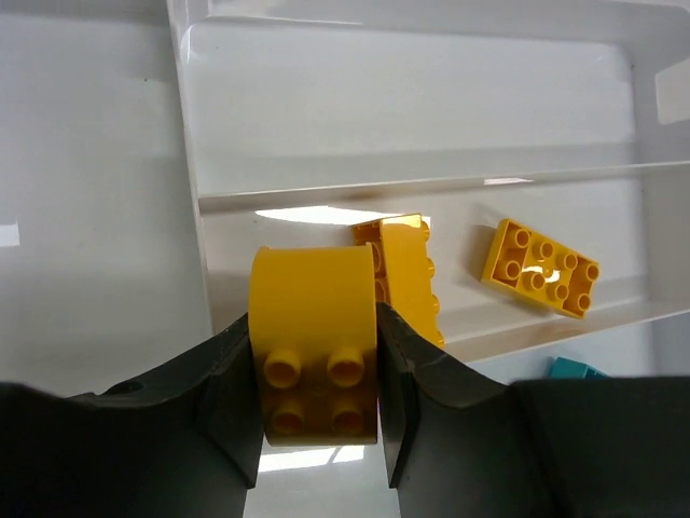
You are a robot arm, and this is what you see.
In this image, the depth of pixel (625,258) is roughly 0.251 metres.
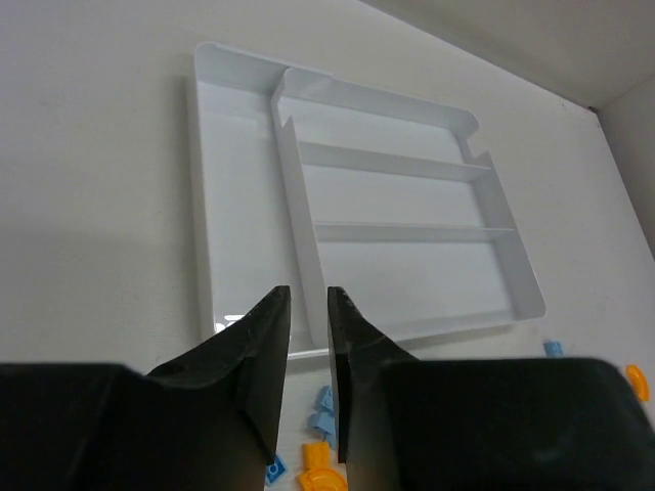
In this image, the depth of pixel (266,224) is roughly 0.341 metres.
